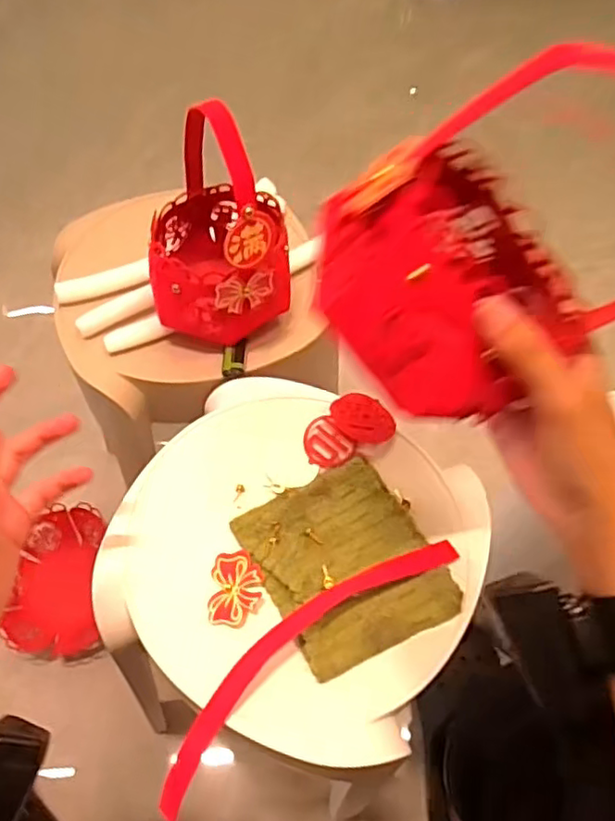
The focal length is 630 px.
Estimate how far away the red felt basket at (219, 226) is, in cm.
48.6
